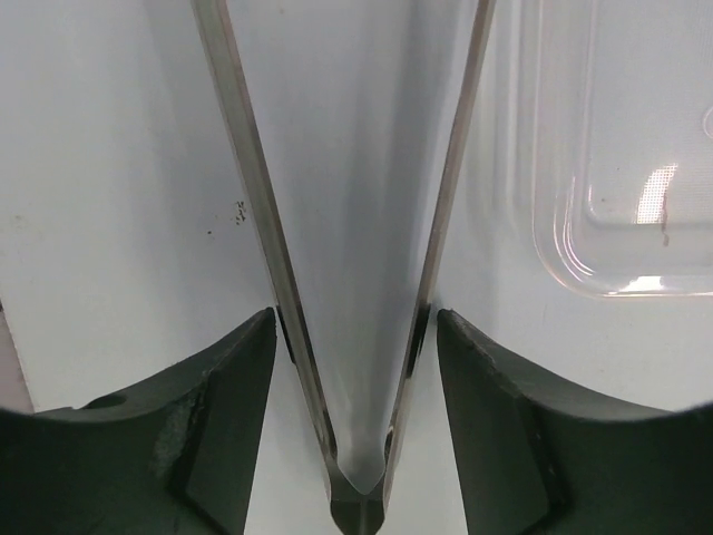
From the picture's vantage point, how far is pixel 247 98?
0.142 metres

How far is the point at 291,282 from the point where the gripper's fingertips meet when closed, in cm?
2.7

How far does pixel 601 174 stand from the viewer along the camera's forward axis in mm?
136

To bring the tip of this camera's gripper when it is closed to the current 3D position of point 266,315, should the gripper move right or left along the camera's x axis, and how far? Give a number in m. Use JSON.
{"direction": "left", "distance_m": 0.029}

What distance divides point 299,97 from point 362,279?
2.50 inches

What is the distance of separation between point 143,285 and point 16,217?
54mm

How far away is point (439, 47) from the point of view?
132mm

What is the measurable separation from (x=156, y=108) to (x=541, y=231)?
13.5 centimetres

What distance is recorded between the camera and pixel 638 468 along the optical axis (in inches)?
1.90

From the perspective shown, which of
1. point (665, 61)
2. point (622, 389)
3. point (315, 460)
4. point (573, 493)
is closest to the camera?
point (573, 493)

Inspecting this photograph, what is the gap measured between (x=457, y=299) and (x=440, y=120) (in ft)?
0.195

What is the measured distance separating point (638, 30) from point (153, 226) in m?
0.168

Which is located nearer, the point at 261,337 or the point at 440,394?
the point at 261,337

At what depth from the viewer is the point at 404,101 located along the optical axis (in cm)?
13.7

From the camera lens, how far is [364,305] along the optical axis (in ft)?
0.508

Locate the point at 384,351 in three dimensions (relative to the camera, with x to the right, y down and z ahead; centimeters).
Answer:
(0.9, 2.9, 15.8)

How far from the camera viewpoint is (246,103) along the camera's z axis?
14.2cm

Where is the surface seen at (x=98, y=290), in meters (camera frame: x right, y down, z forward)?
(-0.100, 0.007, 0.165)

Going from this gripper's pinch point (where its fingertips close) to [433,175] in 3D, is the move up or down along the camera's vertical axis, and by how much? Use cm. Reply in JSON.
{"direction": "up", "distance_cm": 4.9}

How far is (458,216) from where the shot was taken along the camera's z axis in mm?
144

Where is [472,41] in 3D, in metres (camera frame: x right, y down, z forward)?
(0.034, -0.070, 0.131)

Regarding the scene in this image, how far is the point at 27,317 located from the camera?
0.560 ft

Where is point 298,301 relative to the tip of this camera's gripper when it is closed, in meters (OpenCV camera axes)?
(-0.021, -0.007, 0.008)

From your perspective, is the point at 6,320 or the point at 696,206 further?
the point at 6,320

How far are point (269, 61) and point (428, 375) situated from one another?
12.0 centimetres

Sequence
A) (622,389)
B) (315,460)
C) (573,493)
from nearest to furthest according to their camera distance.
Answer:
(573,493) < (622,389) < (315,460)
